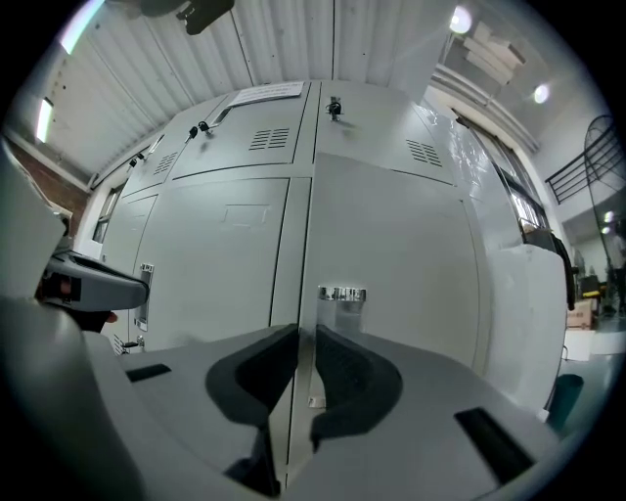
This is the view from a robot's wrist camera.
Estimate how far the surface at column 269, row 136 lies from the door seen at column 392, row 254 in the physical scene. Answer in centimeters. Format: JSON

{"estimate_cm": 28.3}

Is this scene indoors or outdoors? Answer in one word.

Indoors

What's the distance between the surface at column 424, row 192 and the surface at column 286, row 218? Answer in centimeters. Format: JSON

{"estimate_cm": 20.2}

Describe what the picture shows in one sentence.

A wide-angle view past a gripper's two dark fingers shows a bank of light grey metal lockers, with a white ceiling above and part of a room to the right.

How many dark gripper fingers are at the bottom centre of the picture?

There are two dark gripper fingers.

